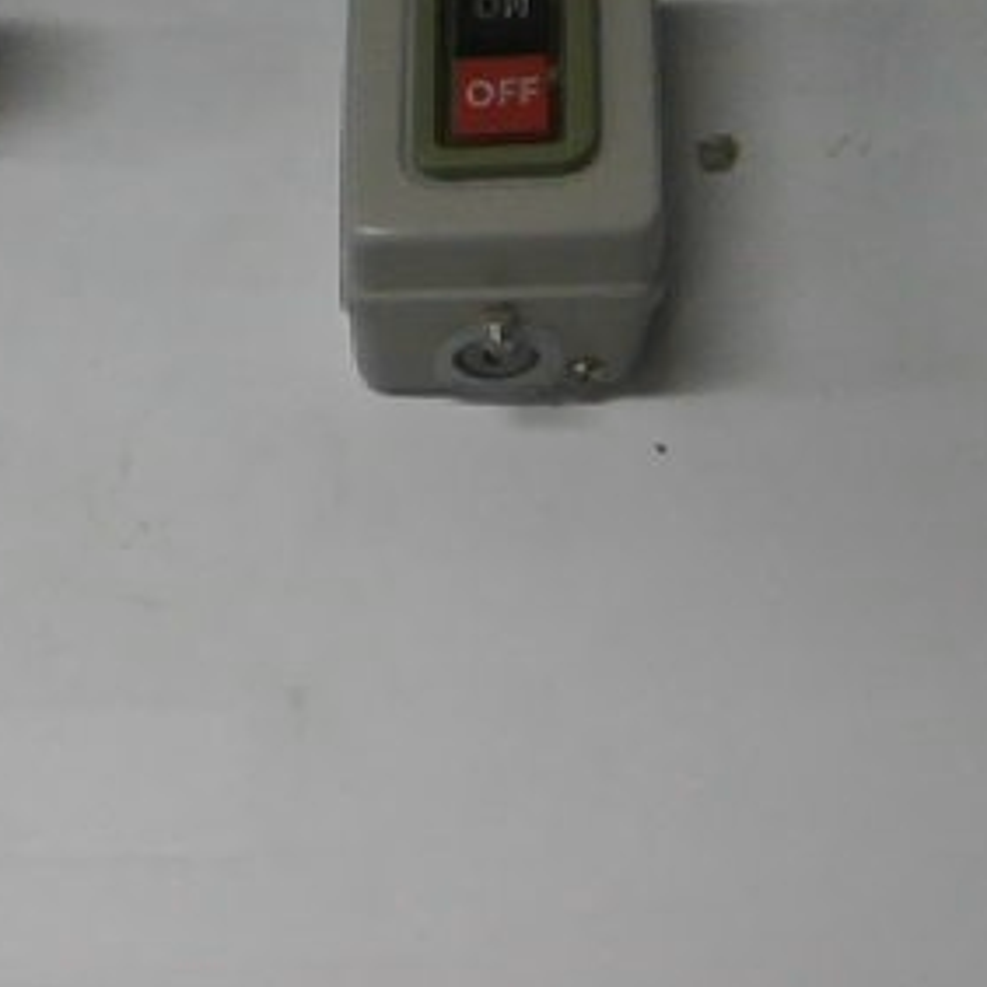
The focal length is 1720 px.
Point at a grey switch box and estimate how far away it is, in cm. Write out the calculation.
Location: (505, 194)
Opposite edges: (344, 152), (659, 152)
Size in the image = 659 - 344 = 315 px
True size ≈ 5.7 cm
Depth = focal length * true size / size in the image = 1720 * 5.7 / 315 = 31.1 cm
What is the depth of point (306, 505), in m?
0.35
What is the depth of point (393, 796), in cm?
31.9
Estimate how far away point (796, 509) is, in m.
0.34
